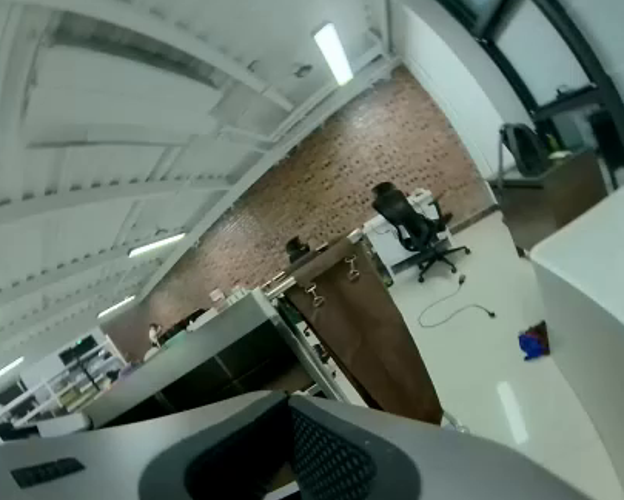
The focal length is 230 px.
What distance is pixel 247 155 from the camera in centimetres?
380.9

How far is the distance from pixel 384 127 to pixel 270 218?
7.474 ft

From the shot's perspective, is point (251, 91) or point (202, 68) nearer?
point (202, 68)

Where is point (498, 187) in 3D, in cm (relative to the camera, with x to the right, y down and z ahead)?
(138.7, -49.1, 151.8)

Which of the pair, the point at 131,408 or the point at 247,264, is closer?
the point at 131,408

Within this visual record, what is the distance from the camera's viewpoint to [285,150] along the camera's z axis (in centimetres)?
352.7

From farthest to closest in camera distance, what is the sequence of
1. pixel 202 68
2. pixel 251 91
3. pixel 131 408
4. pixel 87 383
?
1. pixel 87 383
2. pixel 251 91
3. pixel 202 68
4. pixel 131 408

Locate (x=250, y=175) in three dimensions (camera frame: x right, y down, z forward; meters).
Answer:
(-1.007, -1.264, 3.777)

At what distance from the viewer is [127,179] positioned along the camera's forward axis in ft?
7.274

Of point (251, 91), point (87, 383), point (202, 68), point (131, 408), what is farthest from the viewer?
point (87, 383)

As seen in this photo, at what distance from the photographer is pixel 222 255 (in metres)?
4.477

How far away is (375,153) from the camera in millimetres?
3284

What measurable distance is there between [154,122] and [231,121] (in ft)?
4.147

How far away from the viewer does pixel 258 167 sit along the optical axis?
3705 mm

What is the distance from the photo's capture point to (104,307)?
375.8 centimetres

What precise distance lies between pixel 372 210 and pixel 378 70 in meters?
1.997

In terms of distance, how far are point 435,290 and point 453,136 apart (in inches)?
86.16

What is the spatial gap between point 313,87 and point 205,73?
5.935 ft

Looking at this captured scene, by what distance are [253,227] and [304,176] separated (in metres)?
1.281

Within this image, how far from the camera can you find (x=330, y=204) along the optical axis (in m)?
3.644

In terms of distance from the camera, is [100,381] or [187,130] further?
[100,381]

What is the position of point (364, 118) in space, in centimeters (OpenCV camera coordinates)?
(77.3, -190.6, 320.2)

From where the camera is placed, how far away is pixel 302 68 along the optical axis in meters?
2.083
